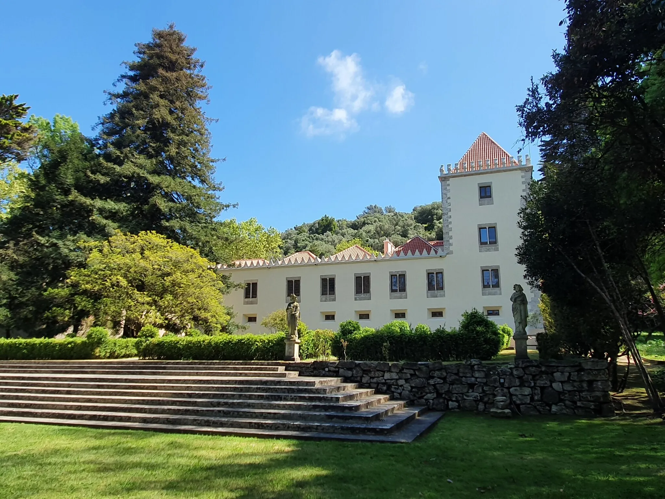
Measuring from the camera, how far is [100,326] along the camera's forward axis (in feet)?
61.6

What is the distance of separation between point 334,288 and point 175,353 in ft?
48.1

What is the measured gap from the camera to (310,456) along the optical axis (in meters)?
6.07

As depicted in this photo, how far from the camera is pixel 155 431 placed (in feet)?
26.1

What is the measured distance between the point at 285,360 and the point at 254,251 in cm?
3173

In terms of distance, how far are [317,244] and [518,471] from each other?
52.2m

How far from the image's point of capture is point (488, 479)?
5.15 meters

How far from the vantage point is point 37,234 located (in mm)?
23281

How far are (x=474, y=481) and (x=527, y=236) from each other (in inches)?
315

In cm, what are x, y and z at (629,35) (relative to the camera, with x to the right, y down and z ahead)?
(444, -319, 629)

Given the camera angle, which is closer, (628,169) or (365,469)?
(365,469)

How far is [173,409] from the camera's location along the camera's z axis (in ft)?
29.1

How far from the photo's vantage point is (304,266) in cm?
2845

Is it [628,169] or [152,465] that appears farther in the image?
[628,169]

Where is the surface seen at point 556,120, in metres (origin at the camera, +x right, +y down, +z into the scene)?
(4.01, -2.31, 7.54)

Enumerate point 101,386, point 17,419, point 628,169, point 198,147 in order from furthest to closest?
point 198,147 > point 101,386 > point 17,419 > point 628,169

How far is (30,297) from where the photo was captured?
2202cm

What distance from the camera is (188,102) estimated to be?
28516 millimetres

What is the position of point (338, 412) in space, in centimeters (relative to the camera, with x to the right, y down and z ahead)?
(12, 320, 827)

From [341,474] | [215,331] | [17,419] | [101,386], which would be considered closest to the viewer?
[341,474]

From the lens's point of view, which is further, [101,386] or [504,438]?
[101,386]

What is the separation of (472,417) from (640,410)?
3.77 m

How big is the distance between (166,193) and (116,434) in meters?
20.1
